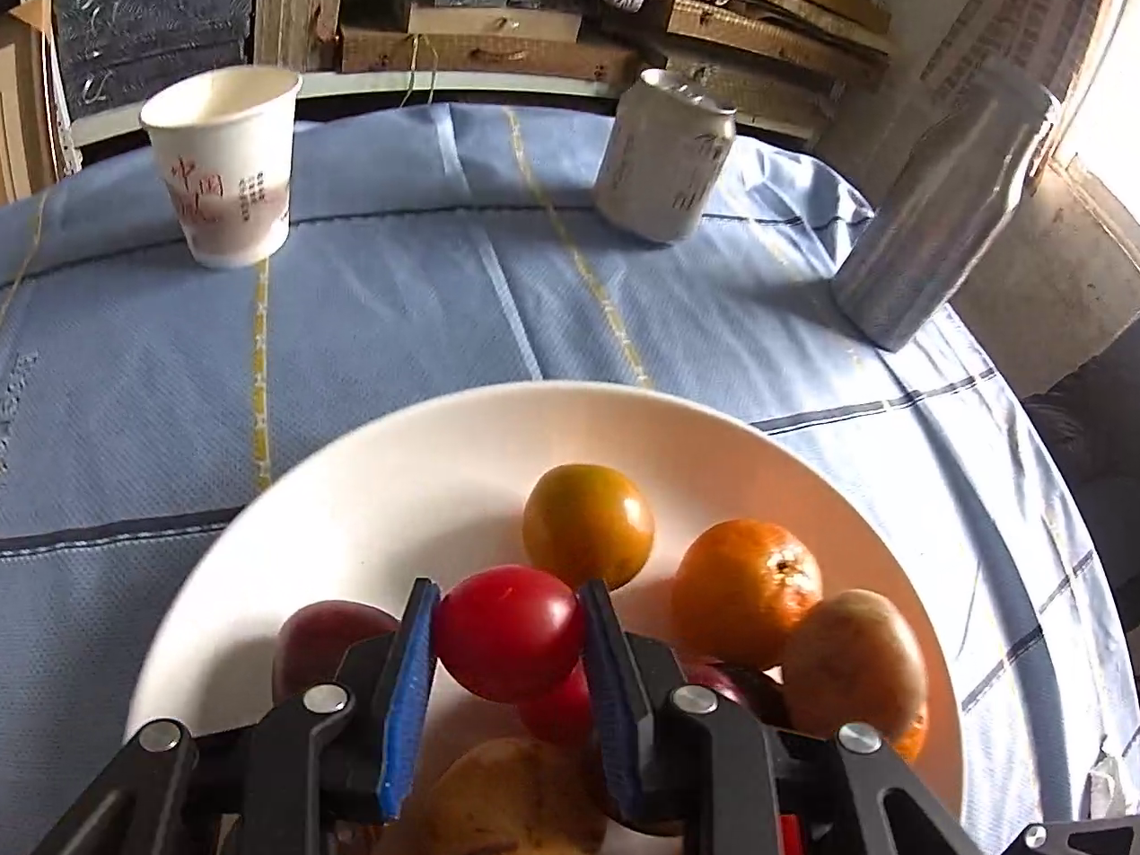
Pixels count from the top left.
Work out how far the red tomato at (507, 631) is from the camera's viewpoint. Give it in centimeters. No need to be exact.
~10 cm
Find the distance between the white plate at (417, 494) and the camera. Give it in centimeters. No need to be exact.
~16 cm
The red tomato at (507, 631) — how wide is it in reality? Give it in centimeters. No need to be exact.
~3 cm
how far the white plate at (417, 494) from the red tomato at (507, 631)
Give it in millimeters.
~66 mm
